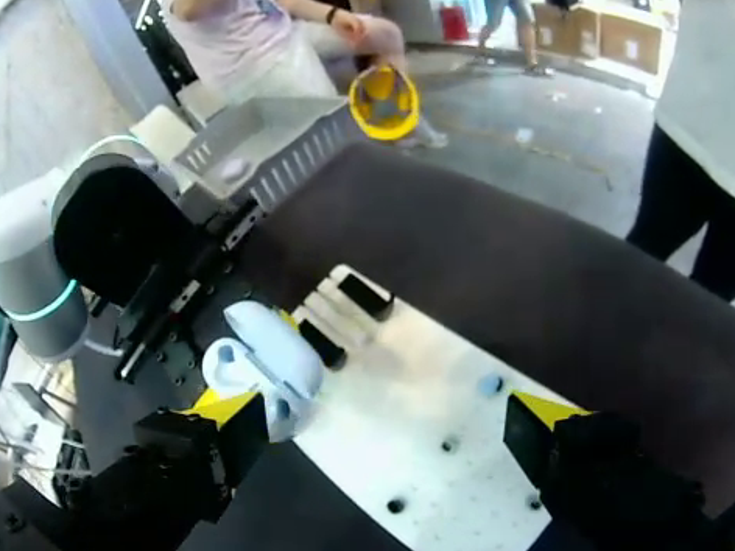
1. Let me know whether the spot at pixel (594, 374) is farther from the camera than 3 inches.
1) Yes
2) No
1) Yes
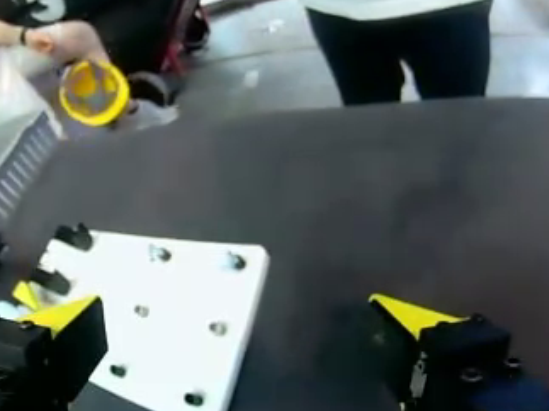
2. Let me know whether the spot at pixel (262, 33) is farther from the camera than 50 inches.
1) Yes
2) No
1) Yes
